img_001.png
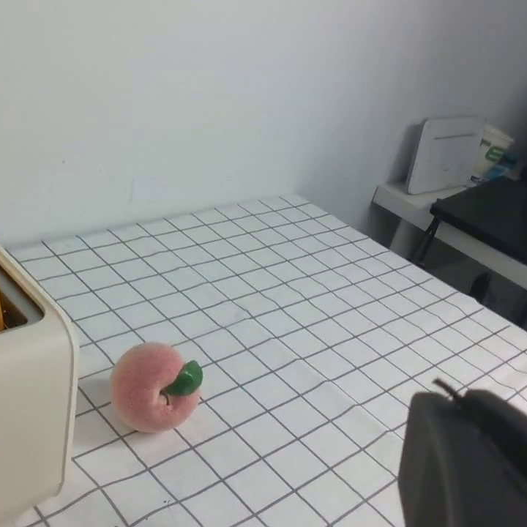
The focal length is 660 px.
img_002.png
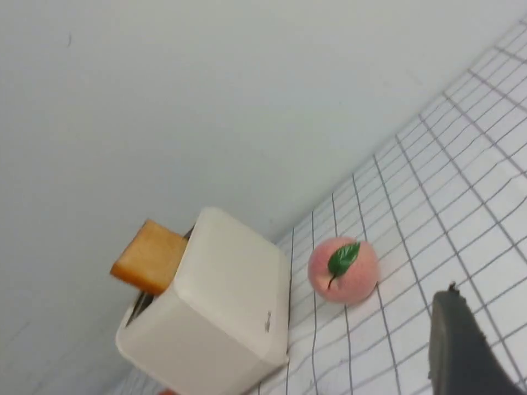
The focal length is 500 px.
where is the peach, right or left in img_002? Right
